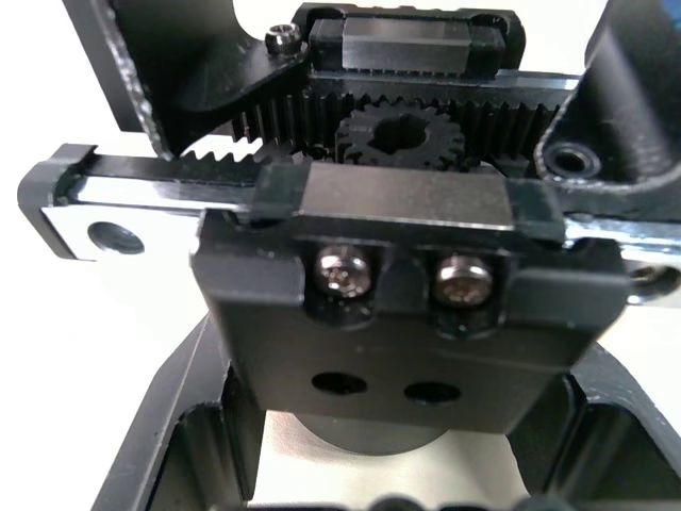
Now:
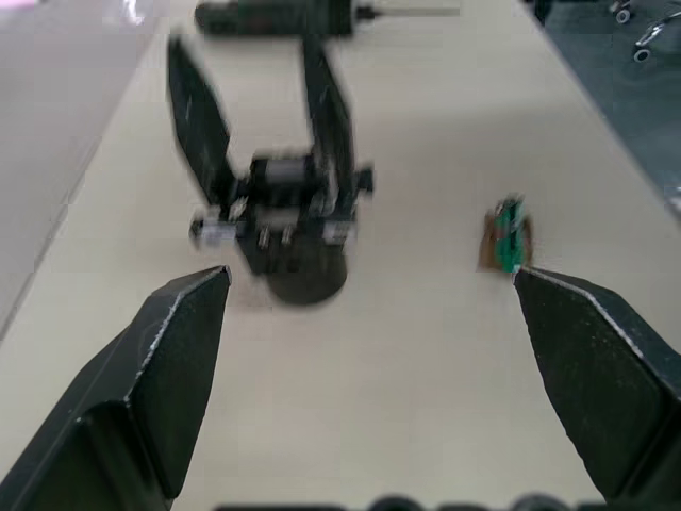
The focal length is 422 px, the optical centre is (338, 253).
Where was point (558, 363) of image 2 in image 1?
on the gripper
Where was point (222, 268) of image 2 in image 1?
on the gripper
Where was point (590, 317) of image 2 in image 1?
on the gripper
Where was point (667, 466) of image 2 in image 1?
on the gripper
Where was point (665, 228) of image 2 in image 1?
out of view
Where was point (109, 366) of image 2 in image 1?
on the gripper
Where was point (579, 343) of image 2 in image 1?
on the gripper
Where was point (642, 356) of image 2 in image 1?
on the gripper
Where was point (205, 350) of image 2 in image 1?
on the gripper
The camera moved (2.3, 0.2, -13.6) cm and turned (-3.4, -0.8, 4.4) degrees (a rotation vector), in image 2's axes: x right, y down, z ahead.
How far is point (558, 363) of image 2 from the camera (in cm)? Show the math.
Match in image 1: it moves with the camera, so can't triangulate
Depth by eye ≈ 8.2 cm
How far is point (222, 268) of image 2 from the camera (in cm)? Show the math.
Match in image 1: it moves with the camera, so can't triangulate
Depth by eye ≈ 9.6 cm
